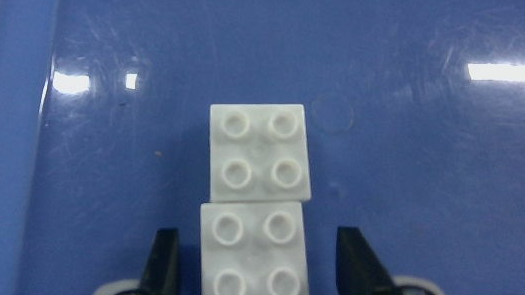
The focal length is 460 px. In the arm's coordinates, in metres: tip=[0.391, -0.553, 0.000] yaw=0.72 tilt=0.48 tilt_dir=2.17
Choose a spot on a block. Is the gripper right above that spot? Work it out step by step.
Block: at (253, 241)
Where the gripper would land: (258, 256)
Offset right in the picture ~ -0.005 m
Offset up in the picture ~ 0.004 m
Picture right, in the arm's axes = (cos(yaw), sin(yaw)) = (cos(0.72), sin(0.72)) = (0.752, 0.659)
Picture up, in the arm's axes = (-sin(yaw), cos(yaw)) = (-0.659, 0.752)
Move = offset right * picture right + offset up * picture up = -0.005 * (0.752, 0.659) + 0.004 * (-0.659, 0.752) = (-0.006, 0.000) m
Target = tip + move = (0.391, -0.553) + (-0.006, 0.000) = (0.385, -0.553) m
Length of the move = sqrt((-0.006)**2 + 0.000**2) = 0.006 m
Lined up (within 0.02 m)? 0.006 < 0.02, so yes
